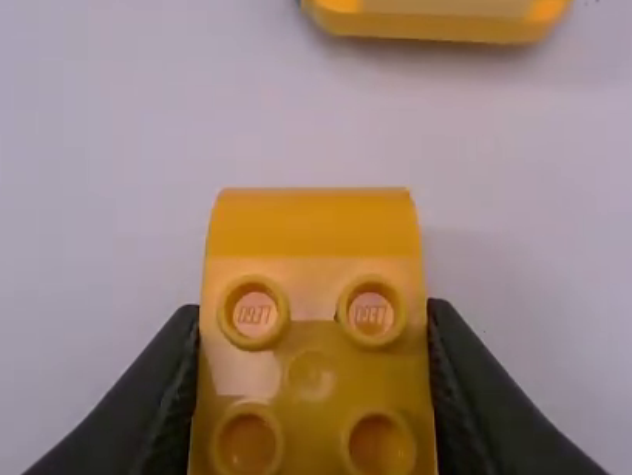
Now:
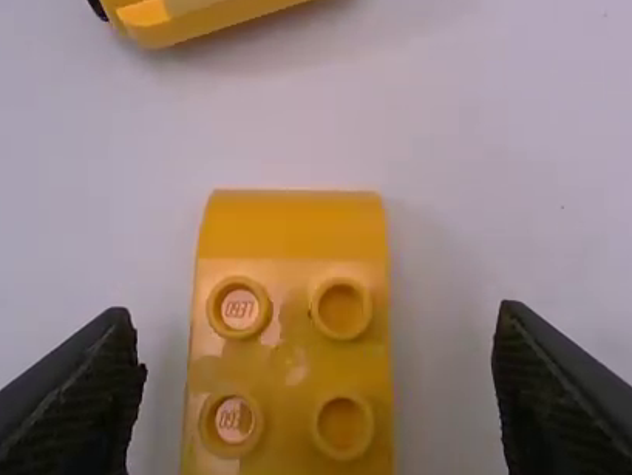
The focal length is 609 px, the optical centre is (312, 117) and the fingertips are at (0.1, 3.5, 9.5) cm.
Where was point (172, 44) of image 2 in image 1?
[352, 35]
